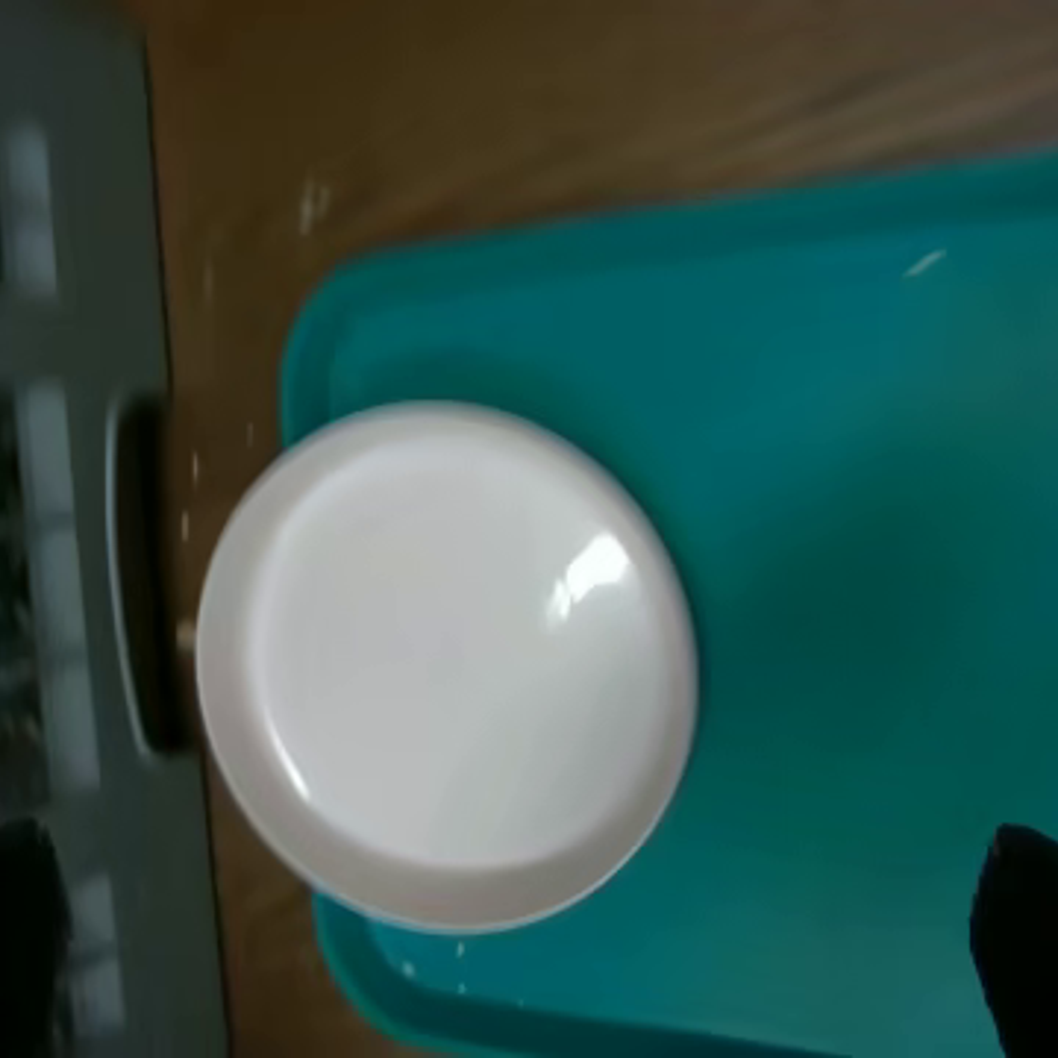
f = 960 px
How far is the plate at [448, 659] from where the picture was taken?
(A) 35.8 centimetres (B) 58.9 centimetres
A
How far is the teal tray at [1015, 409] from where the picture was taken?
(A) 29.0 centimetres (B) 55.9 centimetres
A
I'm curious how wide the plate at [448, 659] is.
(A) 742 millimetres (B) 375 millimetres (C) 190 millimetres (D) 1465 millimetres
C
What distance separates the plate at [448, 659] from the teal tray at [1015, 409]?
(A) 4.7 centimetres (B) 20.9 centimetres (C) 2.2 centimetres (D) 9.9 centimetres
B
